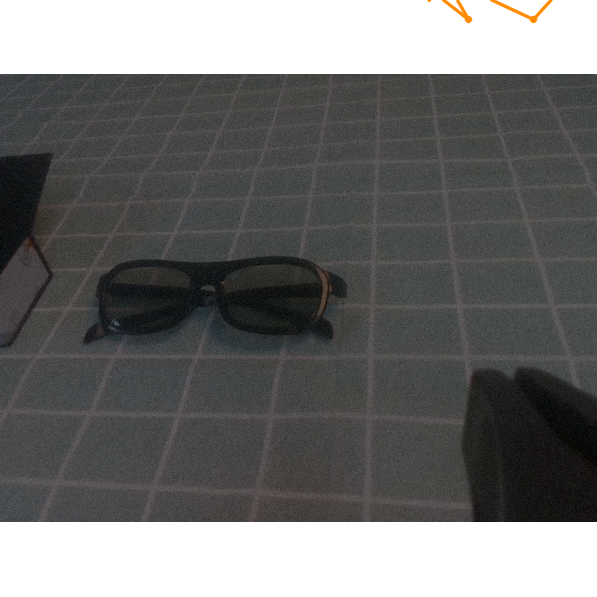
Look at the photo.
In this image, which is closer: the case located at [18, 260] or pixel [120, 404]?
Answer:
pixel [120, 404]
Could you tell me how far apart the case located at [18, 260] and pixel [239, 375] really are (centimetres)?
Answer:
17.5
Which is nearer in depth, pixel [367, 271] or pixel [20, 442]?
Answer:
pixel [20, 442]
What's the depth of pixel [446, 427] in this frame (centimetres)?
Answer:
27.2
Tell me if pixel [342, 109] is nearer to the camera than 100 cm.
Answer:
Yes.
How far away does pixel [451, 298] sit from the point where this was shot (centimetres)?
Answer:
33.7
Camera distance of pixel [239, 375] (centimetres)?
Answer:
31.3
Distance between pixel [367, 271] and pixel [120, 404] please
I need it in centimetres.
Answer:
17.0
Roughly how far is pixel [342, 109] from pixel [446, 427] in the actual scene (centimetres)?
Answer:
37.4
